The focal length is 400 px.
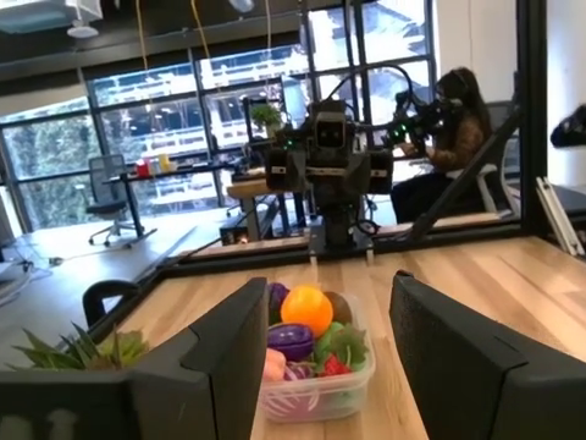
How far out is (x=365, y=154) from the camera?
57.4cm

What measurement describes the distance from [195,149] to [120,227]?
4.198 ft

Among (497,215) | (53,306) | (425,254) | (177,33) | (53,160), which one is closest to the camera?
(425,254)

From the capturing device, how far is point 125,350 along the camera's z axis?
384 millimetres

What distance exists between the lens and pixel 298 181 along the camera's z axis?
55.5 cm

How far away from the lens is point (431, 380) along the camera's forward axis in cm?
8.0

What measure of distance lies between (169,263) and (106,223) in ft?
13.99

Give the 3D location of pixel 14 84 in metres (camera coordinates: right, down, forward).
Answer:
(-3.171, -1.533, 4.442)

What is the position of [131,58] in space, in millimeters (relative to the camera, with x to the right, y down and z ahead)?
(-1780, -1778, 4330)

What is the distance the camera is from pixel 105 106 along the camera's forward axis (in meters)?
4.45

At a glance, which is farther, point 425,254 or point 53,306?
point 53,306

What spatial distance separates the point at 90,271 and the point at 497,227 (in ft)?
12.34

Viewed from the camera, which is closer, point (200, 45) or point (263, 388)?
point (263, 388)

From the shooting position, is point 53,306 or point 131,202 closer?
point 53,306

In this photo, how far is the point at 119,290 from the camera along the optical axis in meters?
0.69

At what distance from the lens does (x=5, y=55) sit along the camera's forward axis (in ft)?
14.36

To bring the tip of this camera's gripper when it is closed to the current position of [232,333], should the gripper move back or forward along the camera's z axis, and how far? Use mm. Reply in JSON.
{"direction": "back", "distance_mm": 38}

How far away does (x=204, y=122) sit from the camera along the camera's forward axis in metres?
4.41

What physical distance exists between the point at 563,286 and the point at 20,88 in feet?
17.94

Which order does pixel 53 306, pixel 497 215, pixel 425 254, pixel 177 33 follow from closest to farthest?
pixel 425 254 < pixel 497 215 < pixel 53 306 < pixel 177 33

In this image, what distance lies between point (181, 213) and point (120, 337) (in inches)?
169.92

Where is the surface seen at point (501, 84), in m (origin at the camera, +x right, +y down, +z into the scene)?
(2.030, -1.316, 3.865)

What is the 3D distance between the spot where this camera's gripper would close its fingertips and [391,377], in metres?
0.34

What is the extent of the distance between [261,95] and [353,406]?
4.23 meters

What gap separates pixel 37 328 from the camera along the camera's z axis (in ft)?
8.75

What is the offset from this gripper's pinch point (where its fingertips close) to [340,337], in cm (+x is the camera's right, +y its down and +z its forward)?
(3.4, 8.7, 25.2)

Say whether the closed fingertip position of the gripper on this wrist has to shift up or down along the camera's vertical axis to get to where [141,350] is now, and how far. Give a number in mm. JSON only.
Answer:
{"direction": "down", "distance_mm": 109}
